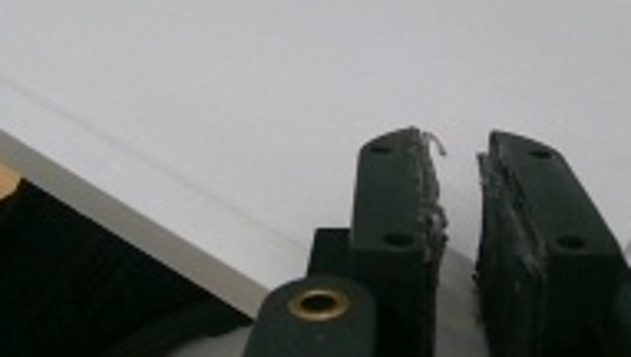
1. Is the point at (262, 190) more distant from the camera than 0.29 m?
no
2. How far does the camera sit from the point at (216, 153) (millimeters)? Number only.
133
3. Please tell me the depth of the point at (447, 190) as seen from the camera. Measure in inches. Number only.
4.9
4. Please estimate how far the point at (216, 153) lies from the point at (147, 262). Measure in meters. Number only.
0.128
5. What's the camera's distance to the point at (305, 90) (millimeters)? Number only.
152
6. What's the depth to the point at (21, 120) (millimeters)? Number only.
134
